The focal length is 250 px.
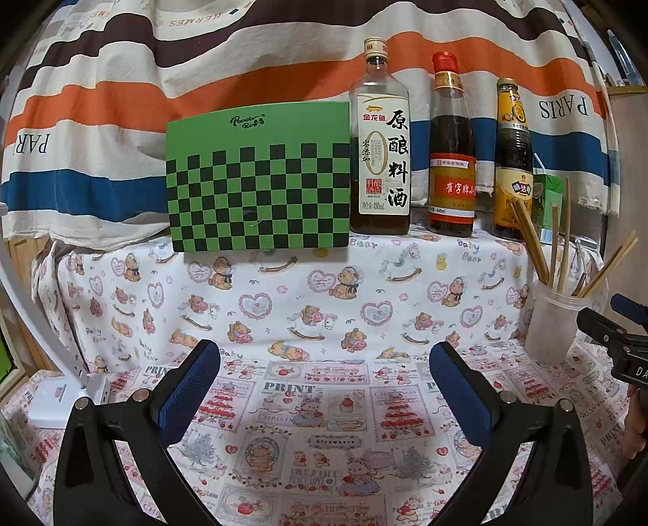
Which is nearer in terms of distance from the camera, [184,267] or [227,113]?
[227,113]

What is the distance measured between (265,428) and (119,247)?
0.933 feet

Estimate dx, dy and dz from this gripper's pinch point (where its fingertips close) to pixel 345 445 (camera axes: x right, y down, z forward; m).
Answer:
(0.019, 0.111, 0.039)

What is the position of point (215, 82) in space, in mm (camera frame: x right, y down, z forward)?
(-130, -229, 218)

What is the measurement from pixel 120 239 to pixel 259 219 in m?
0.22

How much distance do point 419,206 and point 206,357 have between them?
0.30 meters

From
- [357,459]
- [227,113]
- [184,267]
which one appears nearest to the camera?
[357,459]

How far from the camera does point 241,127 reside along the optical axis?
18.1 centimetres

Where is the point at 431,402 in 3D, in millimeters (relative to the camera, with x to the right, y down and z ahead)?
(110, 134, 208)

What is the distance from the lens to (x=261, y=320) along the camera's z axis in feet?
0.87

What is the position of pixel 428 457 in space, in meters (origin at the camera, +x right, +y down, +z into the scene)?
(0.086, 0.152, 0.146)

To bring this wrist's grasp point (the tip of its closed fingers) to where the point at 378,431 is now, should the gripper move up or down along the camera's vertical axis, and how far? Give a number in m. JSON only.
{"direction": "down", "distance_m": 0.107}

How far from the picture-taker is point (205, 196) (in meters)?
0.20

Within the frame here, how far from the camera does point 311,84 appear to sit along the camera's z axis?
28.3 centimetres

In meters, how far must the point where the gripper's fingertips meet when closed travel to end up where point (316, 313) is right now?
0.14

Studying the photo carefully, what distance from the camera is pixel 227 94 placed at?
0.23 meters

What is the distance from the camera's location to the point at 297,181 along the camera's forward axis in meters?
0.20

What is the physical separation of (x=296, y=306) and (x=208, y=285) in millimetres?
100

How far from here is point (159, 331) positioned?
0.26m

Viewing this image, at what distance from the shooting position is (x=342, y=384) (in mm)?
247

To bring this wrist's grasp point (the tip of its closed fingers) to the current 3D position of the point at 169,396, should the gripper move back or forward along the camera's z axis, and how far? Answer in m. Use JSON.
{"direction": "back", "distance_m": 0.067}

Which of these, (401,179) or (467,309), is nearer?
(401,179)

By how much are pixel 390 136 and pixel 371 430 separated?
29.3 centimetres

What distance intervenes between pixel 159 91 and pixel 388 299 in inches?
15.37

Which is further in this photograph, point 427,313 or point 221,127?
point 427,313

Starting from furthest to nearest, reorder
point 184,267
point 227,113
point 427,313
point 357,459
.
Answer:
point 427,313
point 184,267
point 227,113
point 357,459

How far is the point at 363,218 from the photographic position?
27.0 cm
